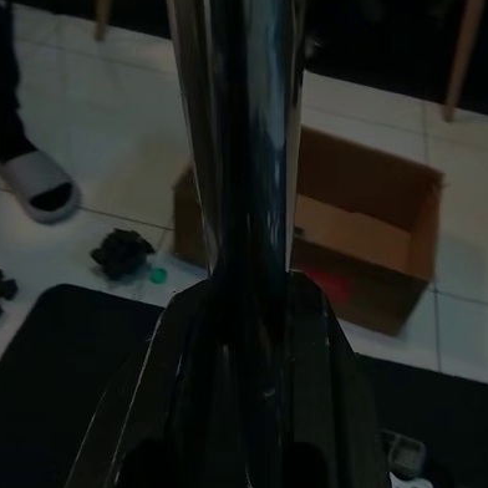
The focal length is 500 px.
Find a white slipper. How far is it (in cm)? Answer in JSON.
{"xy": [34, 173], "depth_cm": 89.3}
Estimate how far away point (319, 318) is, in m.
0.084
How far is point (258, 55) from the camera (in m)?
0.070
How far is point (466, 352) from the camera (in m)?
0.860
